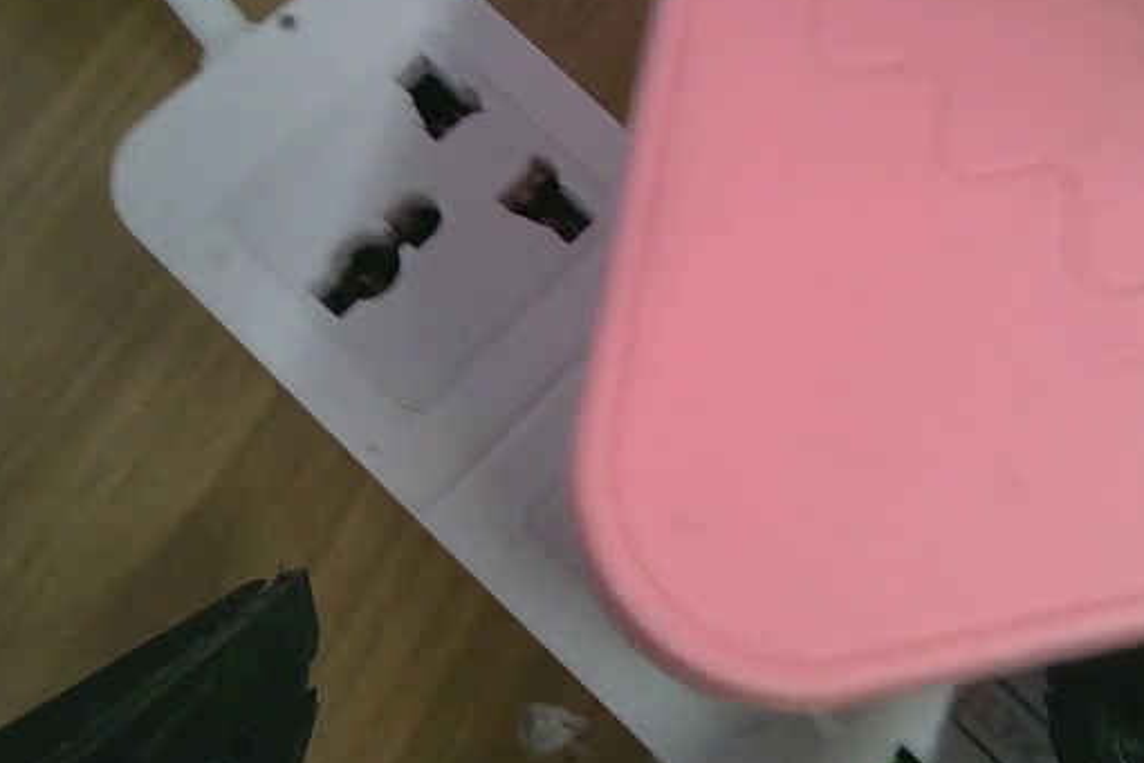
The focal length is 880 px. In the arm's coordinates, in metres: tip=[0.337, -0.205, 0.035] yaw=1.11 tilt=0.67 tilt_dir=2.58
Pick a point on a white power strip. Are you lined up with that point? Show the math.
White power strip: pixel (294, 160)
Where the gripper would land if it went straight down: (674, 632)
Gap right in the image ≈ -0.043 m
Gap up in the image ≈ 0.052 m
Image right, in the arm's axes = (cos(yaw), sin(yaw)) = (cos(1.11), sin(1.11)) = (0.445, 0.896)
Image up, in the arm's axes = (-sin(yaw), cos(yaw)) = (-0.896, 0.445)
Move = gap right · image right + gap up · image up = -0.043 · (0.445, 0.896) + 0.052 · (-0.896, 0.445) = (-0.066, -0.015) m
New position = tip + move = (0.337, -0.205) + (-0.066, -0.015) = (0.271, -0.220) m
Distance to move = √((-0.066)² + (-0.015)²) = 0.068 m
Lined up (within 0.02 m)? 0.068 ≥ 0.02, so no
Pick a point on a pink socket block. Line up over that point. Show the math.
Pink socket block: pixel (992, 357)
Where the gripper would land if it went straight down: (674, 632)
Gap right in the image ≈ 0.017 m
Gap up in the image ≈ 0.022 m
Image right, in the arm's axes = (cos(yaw), sin(yaw)) = (cos(1.11), sin(1.11)) = (0.445, 0.896)
Image up, in the arm's axes = (-sin(yaw), cos(yaw)) = (-0.896, 0.445)
Move = gap right · image right + gap up · image up = 0.017 · (0.445, 0.896) + 0.022 · (-0.896, 0.445) = (-0.012, 0.025) m
New position = tip + move = (0.337, -0.205) + (-0.012, 0.025) = (0.325, -0.180) m
Distance to move = √((-0.012)² + 0.025²) = 0.028 m
Lined up before moving (within 0.02 m)? 0.028 ≥ 0.02, so no
